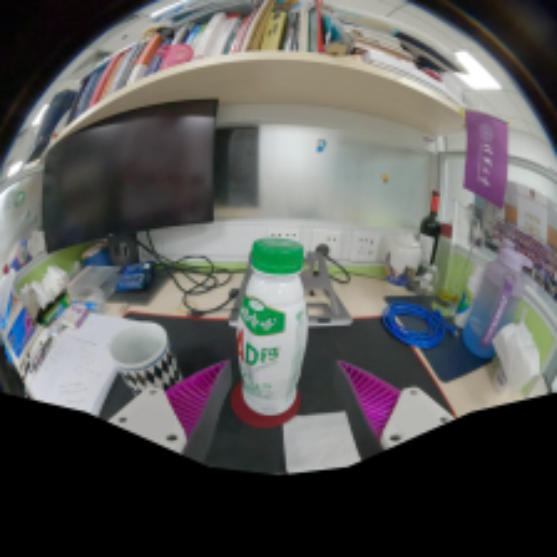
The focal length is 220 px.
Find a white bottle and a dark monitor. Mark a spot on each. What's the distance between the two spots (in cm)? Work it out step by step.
White bottle: at (274, 314), depth ≈ 15.1 cm
Dark monitor: at (142, 170), depth ≈ 38.7 cm
Gap across the image ≈ 42.2 cm
Depth gap = 38.7 - 15.1 = 23.6 cm
Distance = sqrt(gap across the image^2 + depth gap^2) = sqrt(42.2^2 + 23.6^2) = 48.4 cm
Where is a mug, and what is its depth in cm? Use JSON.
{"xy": [142, 354], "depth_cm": 22.9}
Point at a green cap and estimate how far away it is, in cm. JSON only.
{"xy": [272, 257], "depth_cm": 14.3}
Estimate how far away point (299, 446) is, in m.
0.19
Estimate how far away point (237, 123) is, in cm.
45.6
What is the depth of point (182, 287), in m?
0.52
